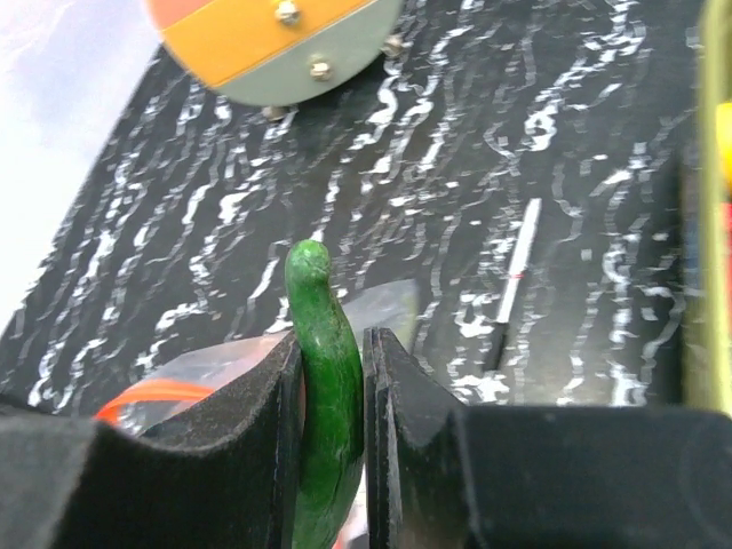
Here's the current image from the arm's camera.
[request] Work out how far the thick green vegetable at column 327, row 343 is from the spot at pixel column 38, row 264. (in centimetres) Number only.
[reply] 69.4
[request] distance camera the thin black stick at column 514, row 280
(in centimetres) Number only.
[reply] 43.9
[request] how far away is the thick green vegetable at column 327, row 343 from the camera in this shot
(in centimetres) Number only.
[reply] 12.3
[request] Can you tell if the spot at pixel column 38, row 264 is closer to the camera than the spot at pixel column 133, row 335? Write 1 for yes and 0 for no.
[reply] 0
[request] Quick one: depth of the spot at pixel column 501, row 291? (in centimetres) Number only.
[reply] 44.2
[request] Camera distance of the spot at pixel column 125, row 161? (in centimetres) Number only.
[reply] 66.7
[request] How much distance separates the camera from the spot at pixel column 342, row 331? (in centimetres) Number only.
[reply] 12.6
